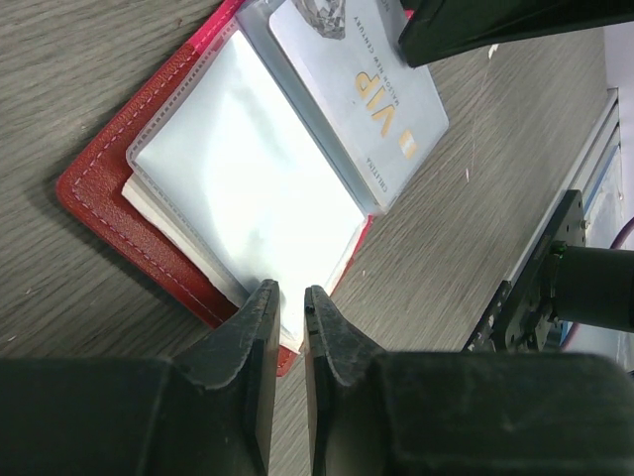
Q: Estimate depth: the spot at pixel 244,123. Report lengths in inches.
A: 5.2
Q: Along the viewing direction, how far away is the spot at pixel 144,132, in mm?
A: 111
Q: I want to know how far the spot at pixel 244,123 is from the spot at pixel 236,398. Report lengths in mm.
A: 94
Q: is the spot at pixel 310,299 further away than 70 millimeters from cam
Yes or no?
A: yes
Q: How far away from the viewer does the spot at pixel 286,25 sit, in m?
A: 0.132
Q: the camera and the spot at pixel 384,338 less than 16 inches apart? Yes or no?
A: yes
